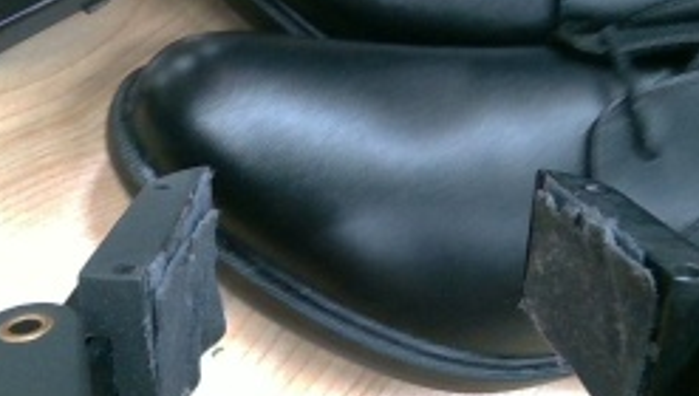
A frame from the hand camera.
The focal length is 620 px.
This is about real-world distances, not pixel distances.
Give an estimate of the distance between pixel (227, 21) and pixel (632, 46).
14.5 cm
how far away is pixel (632, 46) from the camera in this shot
19.2 cm
Tell me: pixel (191, 156) or pixel (609, 24), which is nearer the camera?
pixel (191, 156)
Please compute the straight-line distance between pixel (208, 66) and pixel (609, 24).
12.6 cm
How far away does pixel (35, 145) sit from the point where this was shot?
19.3 cm
Nearer to camera: pixel (677, 179), or pixel (227, 21)?
pixel (677, 179)
